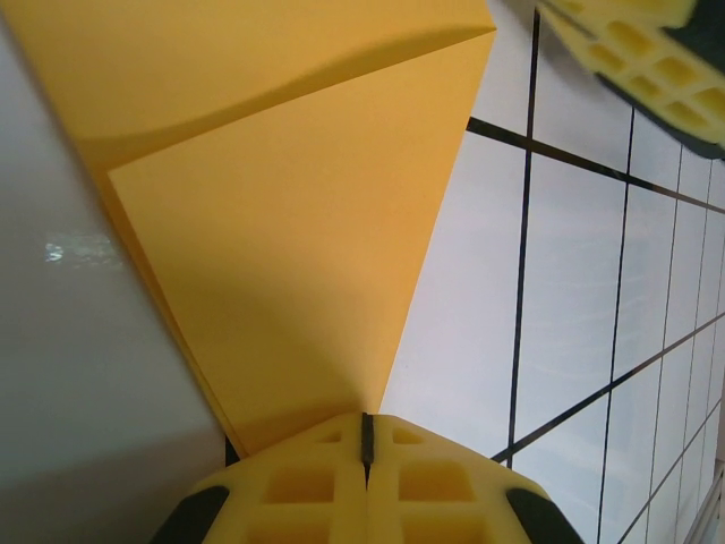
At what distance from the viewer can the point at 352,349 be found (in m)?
0.092

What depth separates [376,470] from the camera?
0.068 m

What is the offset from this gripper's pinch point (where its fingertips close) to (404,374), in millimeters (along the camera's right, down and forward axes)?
(9, -10, 14)

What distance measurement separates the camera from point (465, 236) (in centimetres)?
12.0

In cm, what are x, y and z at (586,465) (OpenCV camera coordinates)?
(10.4, 8.7, 20.4)

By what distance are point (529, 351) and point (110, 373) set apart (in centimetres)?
13.0

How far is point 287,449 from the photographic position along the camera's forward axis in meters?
0.075

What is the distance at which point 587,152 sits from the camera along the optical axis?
6.78 inches

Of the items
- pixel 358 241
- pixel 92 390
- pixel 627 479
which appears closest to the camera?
pixel 92 390

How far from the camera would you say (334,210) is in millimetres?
85

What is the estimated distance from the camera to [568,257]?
168 mm

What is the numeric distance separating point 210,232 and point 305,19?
0.042m

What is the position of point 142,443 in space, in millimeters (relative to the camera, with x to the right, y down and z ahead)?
(-33, 25, 67)

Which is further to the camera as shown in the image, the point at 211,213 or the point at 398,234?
the point at 398,234

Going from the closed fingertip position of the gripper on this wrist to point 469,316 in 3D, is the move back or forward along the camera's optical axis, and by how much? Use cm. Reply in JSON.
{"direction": "forward", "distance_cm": 3.1}

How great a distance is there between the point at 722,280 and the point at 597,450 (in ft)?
1.061

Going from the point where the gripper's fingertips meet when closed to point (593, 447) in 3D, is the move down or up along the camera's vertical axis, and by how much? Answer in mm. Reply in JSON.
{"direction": "down", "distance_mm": 46}

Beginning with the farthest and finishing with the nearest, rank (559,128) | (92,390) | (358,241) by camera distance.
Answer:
(559,128) > (358,241) > (92,390)

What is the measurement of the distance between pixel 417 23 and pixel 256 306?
70 millimetres

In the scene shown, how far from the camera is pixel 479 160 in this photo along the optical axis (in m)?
0.122

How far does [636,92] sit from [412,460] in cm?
11.0

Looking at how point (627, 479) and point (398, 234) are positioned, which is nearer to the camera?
point (398, 234)

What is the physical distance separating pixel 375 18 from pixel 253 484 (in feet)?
0.285

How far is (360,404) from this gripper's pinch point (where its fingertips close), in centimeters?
0.7

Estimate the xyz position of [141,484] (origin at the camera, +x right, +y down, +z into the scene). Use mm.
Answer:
(-33, 32, 67)

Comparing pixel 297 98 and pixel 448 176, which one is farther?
pixel 448 176

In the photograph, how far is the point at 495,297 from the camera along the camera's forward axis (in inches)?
5.27
